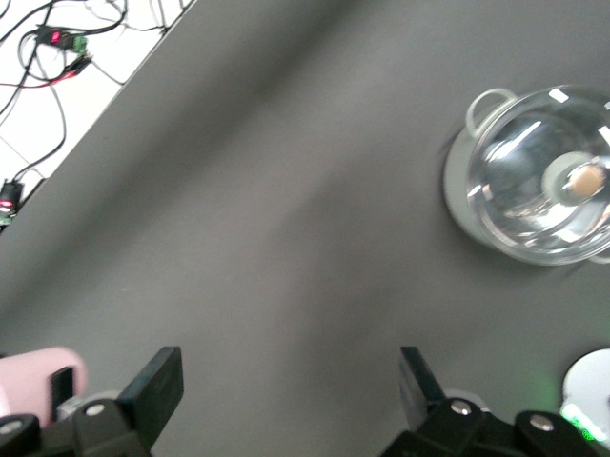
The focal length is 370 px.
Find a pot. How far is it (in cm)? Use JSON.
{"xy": [526, 183], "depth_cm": 59.9}
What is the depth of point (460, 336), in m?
0.680
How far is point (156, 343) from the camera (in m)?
0.733
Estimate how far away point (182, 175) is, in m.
0.670
